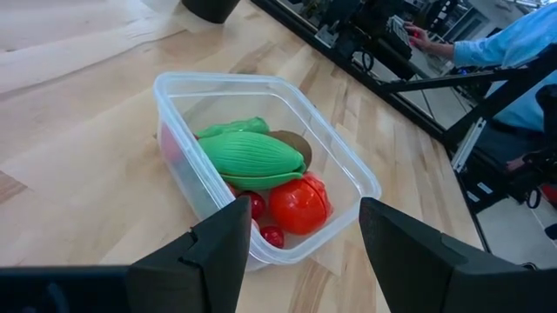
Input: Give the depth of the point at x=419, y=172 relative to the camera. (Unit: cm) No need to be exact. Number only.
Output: 45
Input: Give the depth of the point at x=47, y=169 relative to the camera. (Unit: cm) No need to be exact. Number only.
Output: 17
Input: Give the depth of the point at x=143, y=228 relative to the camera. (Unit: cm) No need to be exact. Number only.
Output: 18
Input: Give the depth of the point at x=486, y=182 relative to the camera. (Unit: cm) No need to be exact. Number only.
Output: 73
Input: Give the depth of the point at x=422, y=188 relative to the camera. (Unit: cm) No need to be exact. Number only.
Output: 42
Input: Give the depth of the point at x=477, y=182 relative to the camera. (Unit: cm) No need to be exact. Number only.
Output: 74
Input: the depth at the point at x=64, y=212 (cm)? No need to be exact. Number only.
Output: 16
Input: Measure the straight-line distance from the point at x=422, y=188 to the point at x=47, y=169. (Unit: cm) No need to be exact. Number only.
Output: 43
